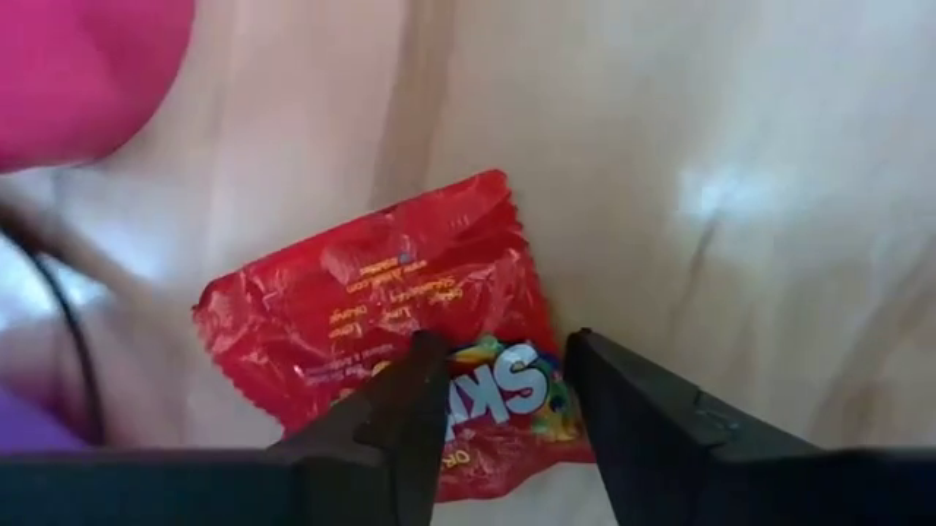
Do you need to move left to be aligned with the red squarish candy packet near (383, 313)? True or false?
True.
